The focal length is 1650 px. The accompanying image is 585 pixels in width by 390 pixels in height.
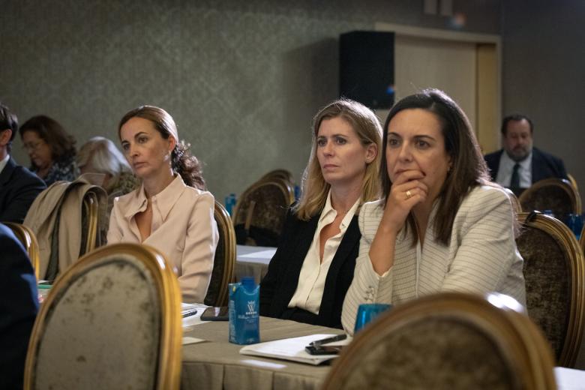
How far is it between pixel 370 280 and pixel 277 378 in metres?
1.06

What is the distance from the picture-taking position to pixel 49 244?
741 cm

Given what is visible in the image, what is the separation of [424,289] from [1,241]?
1.44 m

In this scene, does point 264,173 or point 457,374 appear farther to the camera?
point 264,173

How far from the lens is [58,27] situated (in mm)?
14703

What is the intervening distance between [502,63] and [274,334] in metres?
16.0

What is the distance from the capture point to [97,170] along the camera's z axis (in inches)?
468

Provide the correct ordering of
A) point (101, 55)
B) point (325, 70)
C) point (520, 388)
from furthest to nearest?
point (325, 70) > point (101, 55) > point (520, 388)

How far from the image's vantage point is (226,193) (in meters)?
16.7

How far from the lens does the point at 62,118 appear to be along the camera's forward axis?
14758 millimetres

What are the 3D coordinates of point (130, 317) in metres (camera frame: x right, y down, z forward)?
(-0.29, 0.22, 2.95)

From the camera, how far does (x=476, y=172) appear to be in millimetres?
4391

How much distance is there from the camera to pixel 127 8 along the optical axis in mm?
15406

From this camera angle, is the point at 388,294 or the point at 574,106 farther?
the point at 574,106

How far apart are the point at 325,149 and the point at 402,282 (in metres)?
1.30

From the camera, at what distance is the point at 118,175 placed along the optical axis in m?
11.6

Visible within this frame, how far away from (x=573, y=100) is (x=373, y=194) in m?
12.9

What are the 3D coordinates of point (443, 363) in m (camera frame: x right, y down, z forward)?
(0.18, 0.20, 2.00)

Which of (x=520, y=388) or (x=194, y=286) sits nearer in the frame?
(x=520, y=388)

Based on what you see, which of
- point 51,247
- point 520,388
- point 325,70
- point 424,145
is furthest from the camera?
point 325,70

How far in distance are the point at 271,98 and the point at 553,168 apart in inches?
136

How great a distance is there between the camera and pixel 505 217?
4.23 meters

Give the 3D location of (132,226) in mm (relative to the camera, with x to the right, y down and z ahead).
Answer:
(-633, 123, 6527)
